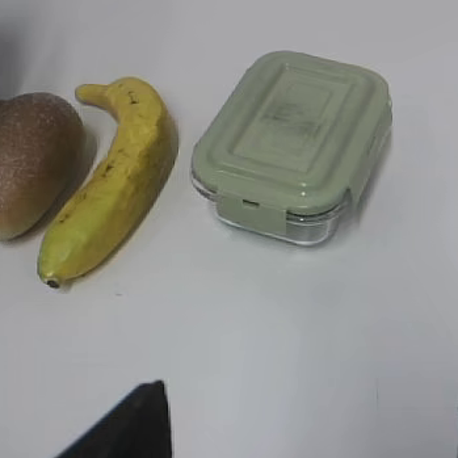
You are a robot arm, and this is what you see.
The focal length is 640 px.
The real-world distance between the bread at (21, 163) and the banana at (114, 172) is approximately 55 mm.
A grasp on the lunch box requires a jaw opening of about 111 mm.
